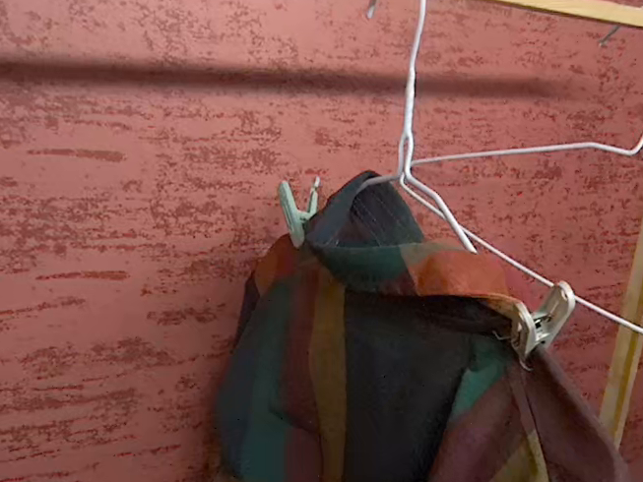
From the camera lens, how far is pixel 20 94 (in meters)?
0.491

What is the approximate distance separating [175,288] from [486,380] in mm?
323

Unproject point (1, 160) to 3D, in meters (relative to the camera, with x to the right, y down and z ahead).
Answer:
(-0.220, -0.048, 0.494)

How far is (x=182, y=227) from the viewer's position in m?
0.559

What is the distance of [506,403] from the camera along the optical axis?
0.306 meters

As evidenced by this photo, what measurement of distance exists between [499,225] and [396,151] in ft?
0.520

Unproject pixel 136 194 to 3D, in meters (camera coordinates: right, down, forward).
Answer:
(-0.141, -0.030, 0.538)

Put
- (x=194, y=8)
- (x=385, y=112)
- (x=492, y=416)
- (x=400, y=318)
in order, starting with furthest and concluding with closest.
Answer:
(x=385, y=112) → (x=194, y=8) → (x=400, y=318) → (x=492, y=416)

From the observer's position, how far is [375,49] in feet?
1.978

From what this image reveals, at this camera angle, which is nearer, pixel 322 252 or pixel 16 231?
pixel 322 252

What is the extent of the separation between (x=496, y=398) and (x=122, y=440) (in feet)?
1.248

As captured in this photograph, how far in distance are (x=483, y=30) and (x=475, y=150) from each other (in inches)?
4.11

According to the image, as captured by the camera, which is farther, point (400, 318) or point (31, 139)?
point (31, 139)

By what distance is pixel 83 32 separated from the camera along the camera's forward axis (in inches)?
19.69

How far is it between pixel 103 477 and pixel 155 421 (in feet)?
0.203

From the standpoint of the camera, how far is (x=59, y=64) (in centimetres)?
49.8

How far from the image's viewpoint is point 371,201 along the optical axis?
0.446m

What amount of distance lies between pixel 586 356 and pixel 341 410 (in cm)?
51.6

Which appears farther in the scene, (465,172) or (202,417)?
(465,172)

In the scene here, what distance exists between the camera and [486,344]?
12.58 inches

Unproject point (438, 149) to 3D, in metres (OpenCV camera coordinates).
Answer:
(0.116, -0.080, 0.656)

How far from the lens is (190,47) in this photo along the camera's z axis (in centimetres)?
53.3

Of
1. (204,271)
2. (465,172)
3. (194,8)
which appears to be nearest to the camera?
(194,8)
